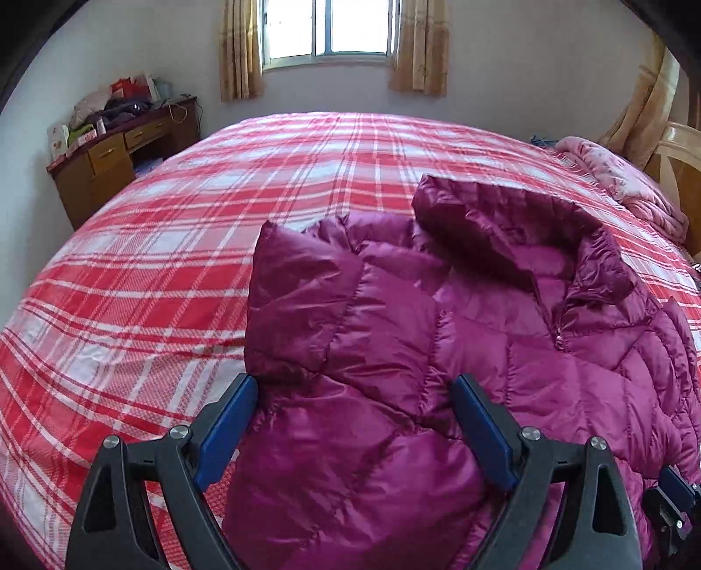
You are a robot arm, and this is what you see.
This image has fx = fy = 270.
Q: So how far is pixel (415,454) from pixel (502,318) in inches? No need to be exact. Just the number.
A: 5
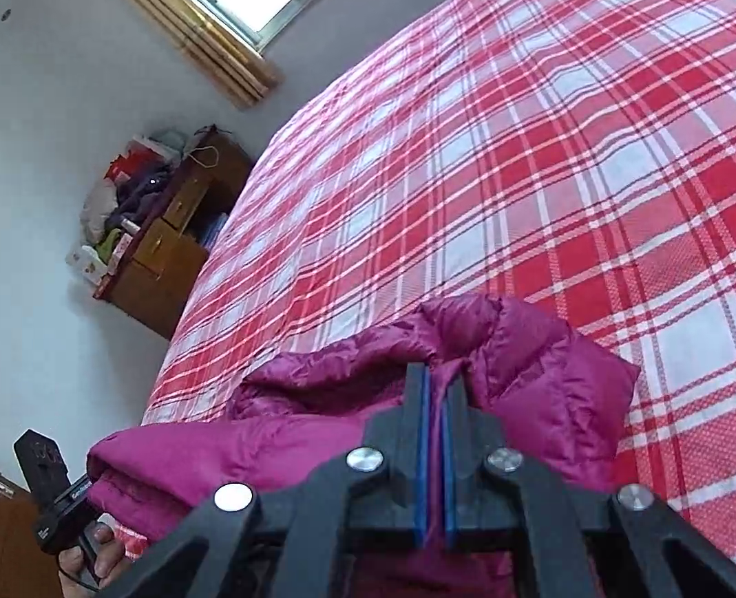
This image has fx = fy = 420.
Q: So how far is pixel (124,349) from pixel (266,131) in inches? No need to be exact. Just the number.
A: 64
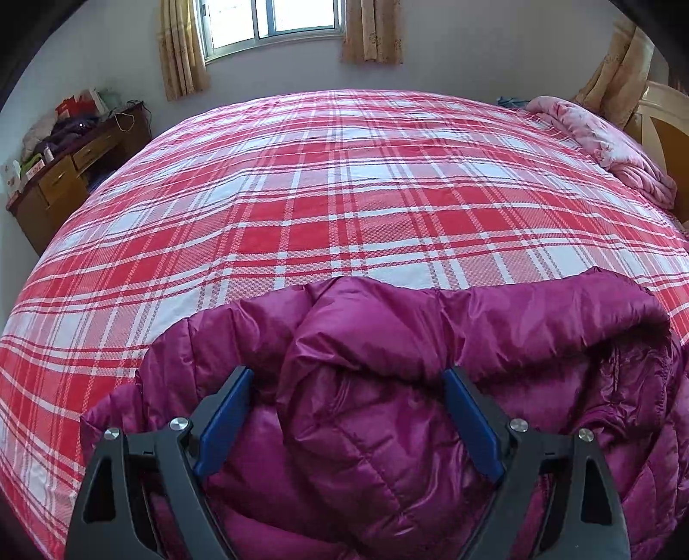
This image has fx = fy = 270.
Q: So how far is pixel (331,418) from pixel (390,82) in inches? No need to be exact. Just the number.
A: 76
